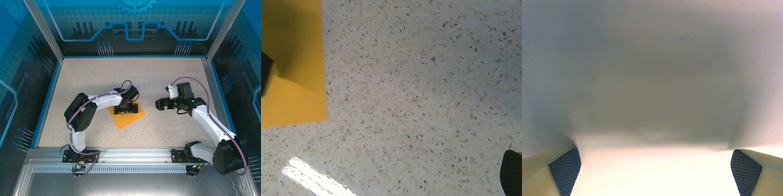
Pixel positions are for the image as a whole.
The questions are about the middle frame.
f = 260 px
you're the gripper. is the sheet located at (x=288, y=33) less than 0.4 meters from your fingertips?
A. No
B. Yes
B.
